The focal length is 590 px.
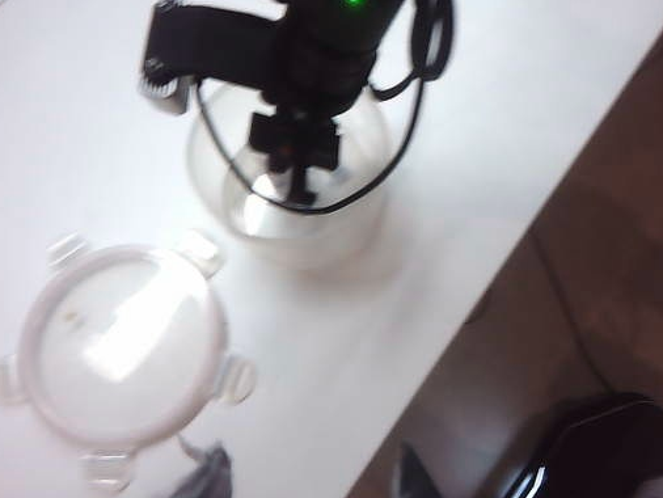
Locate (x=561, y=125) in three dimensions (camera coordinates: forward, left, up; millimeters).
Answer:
(511, -203, 109)

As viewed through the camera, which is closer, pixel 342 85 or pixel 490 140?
pixel 342 85

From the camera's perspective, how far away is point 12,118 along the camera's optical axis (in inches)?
22.44

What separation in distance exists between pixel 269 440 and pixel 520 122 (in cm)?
33.8

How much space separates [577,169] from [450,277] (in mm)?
930

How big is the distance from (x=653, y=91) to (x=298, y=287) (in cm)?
119.1

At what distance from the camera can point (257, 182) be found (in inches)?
20.42

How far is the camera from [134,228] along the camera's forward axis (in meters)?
0.521

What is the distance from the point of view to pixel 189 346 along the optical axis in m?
0.479

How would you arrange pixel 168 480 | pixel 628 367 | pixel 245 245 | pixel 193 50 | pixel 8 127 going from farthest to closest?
pixel 628 367
pixel 8 127
pixel 245 245
pixel 168 480
pixel 193 50

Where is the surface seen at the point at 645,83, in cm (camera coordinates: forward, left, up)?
(132.1, -72.2, 38.2)

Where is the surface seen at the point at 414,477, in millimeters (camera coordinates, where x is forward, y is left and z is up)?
(88, -12, -34)

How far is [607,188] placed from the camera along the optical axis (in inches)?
49.29

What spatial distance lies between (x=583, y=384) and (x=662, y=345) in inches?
7.00

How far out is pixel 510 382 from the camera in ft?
3.756

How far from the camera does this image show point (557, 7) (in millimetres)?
549

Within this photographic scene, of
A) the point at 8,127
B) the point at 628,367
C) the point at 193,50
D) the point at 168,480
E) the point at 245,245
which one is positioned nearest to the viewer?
the point at 193,50

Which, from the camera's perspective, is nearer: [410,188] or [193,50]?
[193,50]

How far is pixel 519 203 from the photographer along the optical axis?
491mm

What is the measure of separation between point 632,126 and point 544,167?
95.4 cm

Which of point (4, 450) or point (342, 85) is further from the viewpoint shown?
point (4, 450)

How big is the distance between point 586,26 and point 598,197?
2.591ft

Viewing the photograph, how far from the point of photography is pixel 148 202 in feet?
1.730
